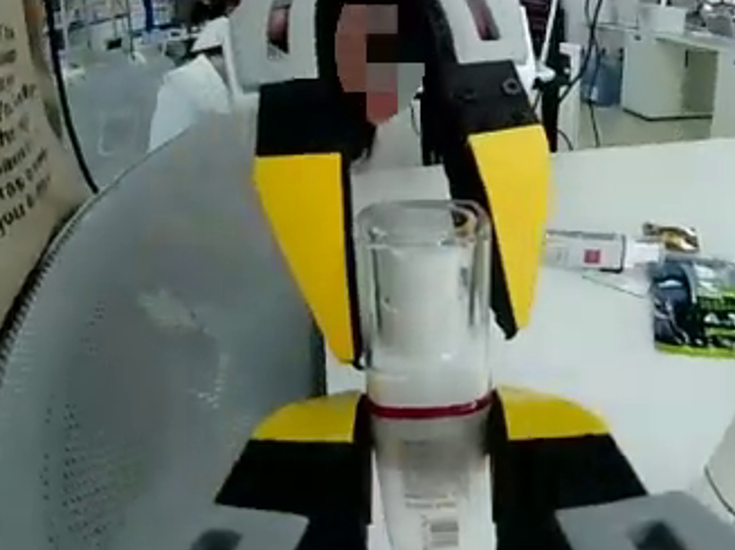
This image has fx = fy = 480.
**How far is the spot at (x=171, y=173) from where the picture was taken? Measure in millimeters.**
Approx. 329 mm.

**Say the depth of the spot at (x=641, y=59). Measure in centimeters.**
Approx. 296.6 cm.

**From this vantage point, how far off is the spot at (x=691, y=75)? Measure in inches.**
Approx. 112.1 in.

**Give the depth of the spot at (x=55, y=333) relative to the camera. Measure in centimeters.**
Approx. 18.7 cm.

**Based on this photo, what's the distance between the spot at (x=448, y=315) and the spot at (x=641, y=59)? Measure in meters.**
Approx. 3.937 m.

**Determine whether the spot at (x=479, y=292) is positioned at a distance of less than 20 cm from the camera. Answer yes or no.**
Yes.

